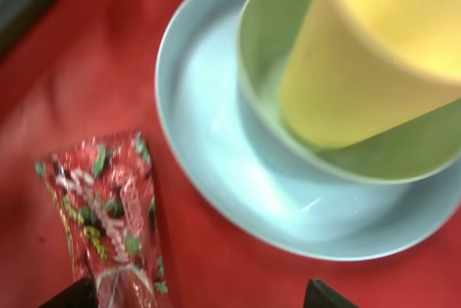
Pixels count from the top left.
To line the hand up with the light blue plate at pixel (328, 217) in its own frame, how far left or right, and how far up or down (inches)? right by 2.7 inches, down by 0.8 inches
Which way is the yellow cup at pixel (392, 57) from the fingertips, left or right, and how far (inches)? right by 2.3 inches
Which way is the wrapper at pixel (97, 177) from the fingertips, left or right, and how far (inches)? left by 2.1 inches
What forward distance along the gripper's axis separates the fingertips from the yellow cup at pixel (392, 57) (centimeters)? 3.2 centimeters
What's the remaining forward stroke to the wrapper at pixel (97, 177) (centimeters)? 7.7 centimeters
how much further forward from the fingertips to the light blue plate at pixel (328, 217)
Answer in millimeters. 76 millimeters
